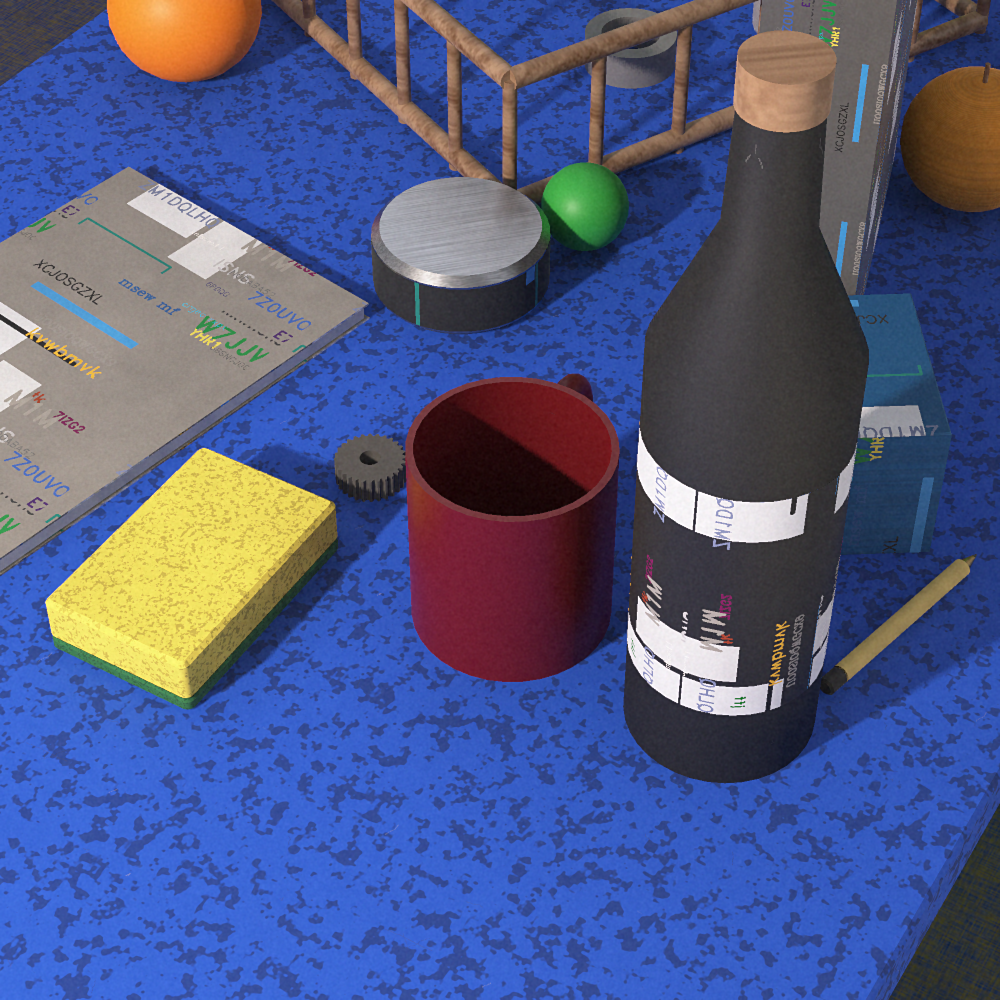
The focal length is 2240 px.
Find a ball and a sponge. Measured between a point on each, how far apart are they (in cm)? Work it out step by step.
Ball: at (585, 206), depth ≈ 107.0 cm
Sponge: at (193, 577), depth ≈ 90.2 cm
Difference in the image plane ≈ 23.7 cm
Depth difference = 107.0 - 90.2 = 16.8 cm
Straight-line distance = √(difference in the image plane² + depth difference²) = √(23.7² + 16.8²) = 29.1 cm
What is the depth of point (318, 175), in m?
1.146
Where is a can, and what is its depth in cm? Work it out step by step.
Location: (461, 255)
Opposite edges: (372, 255), (549, 255)
Span in the image = 549 - 372 = 177 px
Actual span ≈ 8.3 cm
Distance from the camera = focal length · actual span / span in the image = 2240 · 8.3 / 177 = 105.0 cm
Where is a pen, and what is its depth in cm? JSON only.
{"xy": [895, 625], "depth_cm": 91.0}
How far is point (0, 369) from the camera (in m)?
1.021
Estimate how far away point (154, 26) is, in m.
1.157
